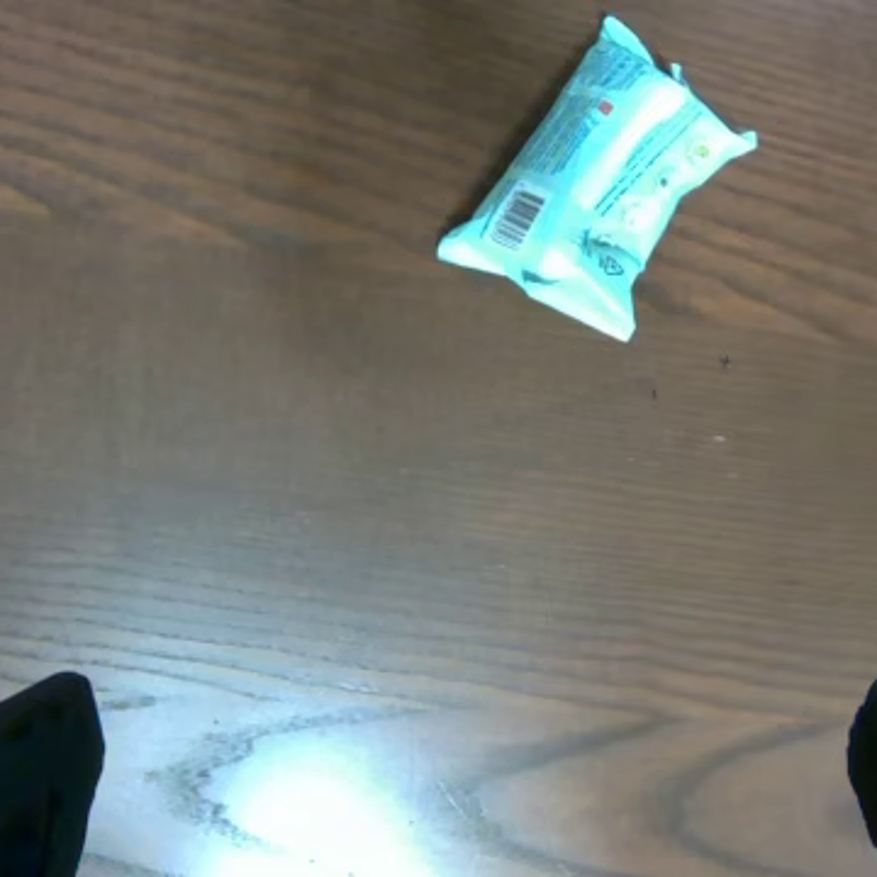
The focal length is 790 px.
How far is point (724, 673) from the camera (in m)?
0.362
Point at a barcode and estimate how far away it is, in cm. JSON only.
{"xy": [517, 220], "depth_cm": 30.9}
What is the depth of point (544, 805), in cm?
34.3
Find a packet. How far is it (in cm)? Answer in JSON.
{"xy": [629, 144], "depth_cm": 31.8}
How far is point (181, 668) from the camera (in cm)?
31.2
